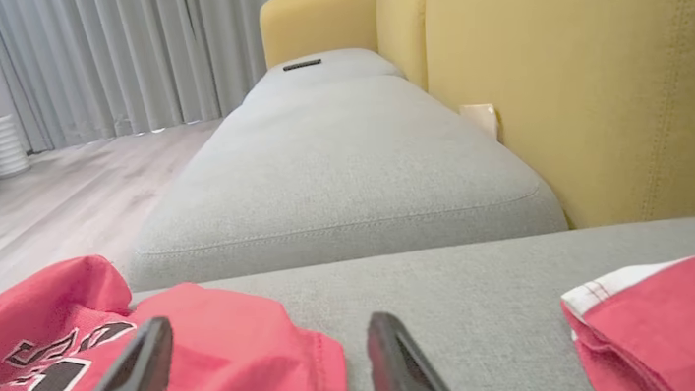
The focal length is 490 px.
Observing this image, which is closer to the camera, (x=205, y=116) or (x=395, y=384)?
(x=395, y=384)

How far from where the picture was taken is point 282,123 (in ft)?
3.290

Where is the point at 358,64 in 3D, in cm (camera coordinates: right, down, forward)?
(3.0, -47.0, 193.0)

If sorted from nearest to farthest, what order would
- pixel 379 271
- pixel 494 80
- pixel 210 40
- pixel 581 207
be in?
pixel 379 271 → pixel 581 207 → pixel 494 80 → pixel 210 40

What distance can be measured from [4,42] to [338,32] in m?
2.606

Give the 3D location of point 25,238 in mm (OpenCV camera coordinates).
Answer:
(-1277, 149, 1755)

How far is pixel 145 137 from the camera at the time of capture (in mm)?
3522

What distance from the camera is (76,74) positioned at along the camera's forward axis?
3.585 m

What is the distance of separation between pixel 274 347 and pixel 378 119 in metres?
0.737

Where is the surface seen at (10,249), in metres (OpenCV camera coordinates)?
(-1.264, 0.181, 1.643)

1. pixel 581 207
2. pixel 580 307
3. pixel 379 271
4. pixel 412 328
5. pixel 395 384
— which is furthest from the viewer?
pixel 581 207

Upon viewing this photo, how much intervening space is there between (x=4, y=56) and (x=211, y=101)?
161.8cm

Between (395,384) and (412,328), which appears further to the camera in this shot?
(412,328)

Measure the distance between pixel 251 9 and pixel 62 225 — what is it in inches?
89.02

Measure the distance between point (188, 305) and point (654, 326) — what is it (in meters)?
0.258

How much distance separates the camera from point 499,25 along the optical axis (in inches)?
34.95

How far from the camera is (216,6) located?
354.0cm

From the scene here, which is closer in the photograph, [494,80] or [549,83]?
[549,83]

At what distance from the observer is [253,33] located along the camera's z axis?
11.862 feet

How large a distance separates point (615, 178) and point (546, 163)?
0.146 meters

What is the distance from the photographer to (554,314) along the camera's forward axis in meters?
0.290

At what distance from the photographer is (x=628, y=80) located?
21.25 inches

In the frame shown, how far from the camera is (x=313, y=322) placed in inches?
11.89
